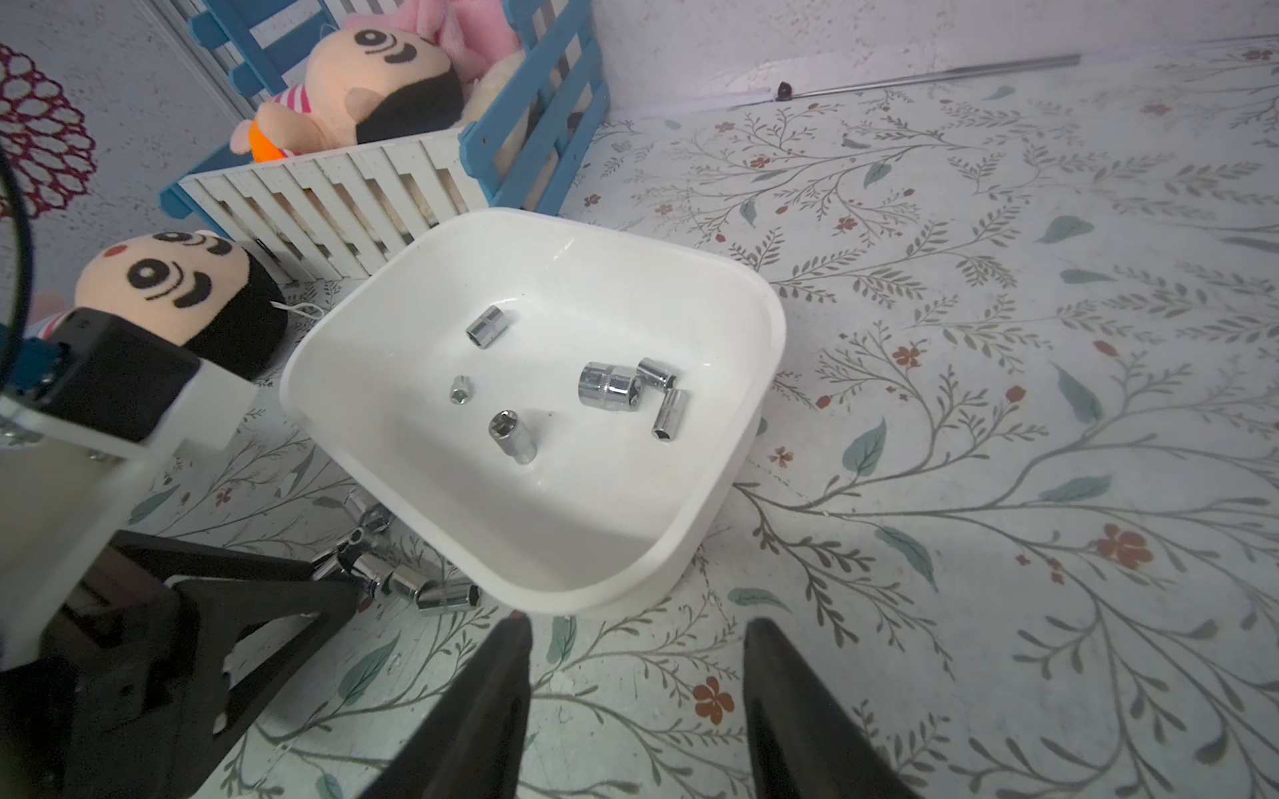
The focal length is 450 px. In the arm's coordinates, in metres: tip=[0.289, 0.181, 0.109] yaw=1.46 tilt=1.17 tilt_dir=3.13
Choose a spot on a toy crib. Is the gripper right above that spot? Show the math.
Toy crib: pixel (326, 212)
Going straight down, the gripper lands at: (694, 712)
Gap right in the picture: about -0.271 m
Gap up in the picture: about 0.317 m
Picture right, in the arm's axes = (cos(yaw), sin(yaw)) = (cos(1.46), sin(1.46)) = (0.111, 0.994)
Picture up, in the arm's axes = (-sin(yaw), cos(yaw)) = (-0.994, 0.111)
Move = gap right * picture right + gap up * picture up = -0.271 * (0.111, 0.994) + 0.317 * (-0.994, 0.111) = (-0.345, -0.234) m
Target = tip + move = (0.289, 0.181) + (-0.345, -0.234) = (-0.056, -0.053) m
Distance to move = sqrt((-0.345)^2 + (-0.234)^2) = 0.417 m
Lined up (within 0.02 m)? 0.417 >= 0.02, so no
